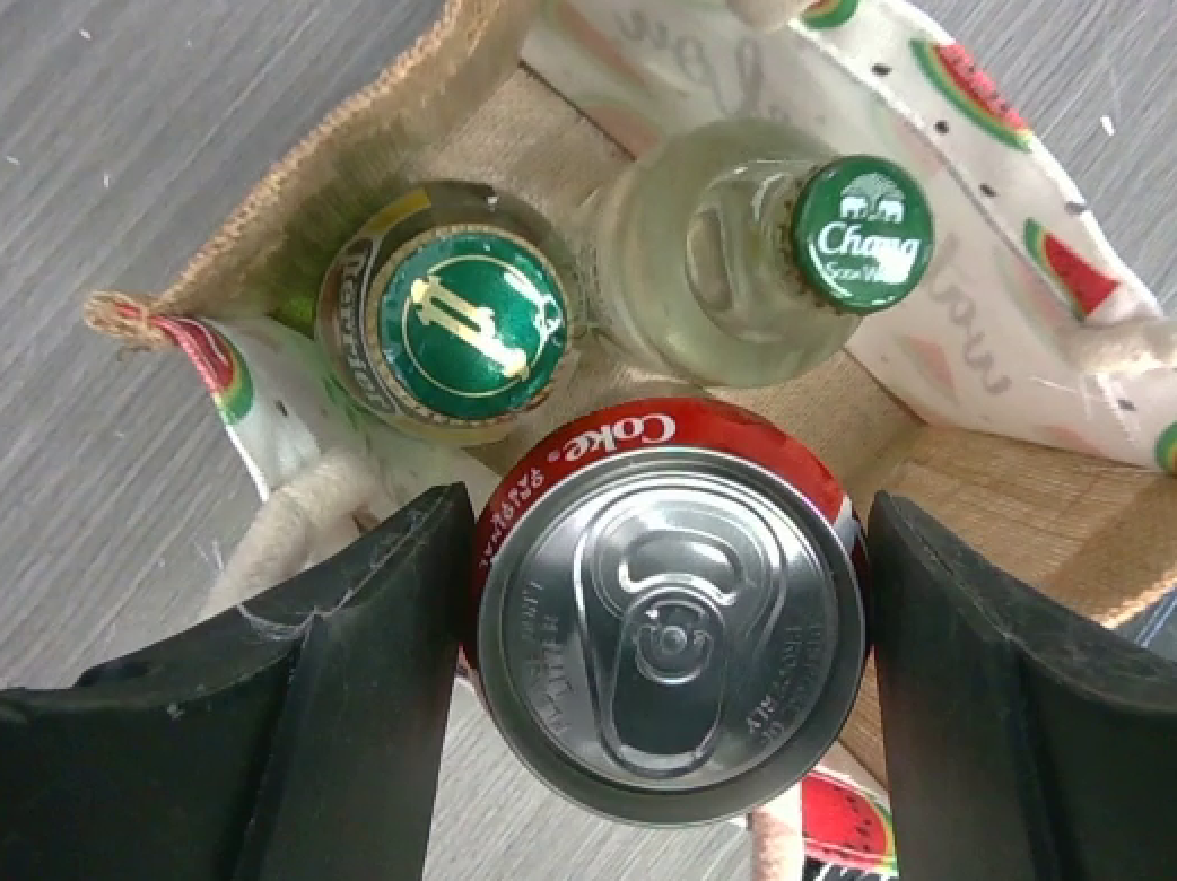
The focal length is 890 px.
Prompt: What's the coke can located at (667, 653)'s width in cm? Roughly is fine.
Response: 5

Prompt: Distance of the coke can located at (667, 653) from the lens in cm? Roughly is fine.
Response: 12

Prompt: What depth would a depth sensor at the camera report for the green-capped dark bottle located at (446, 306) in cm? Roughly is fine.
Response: 11

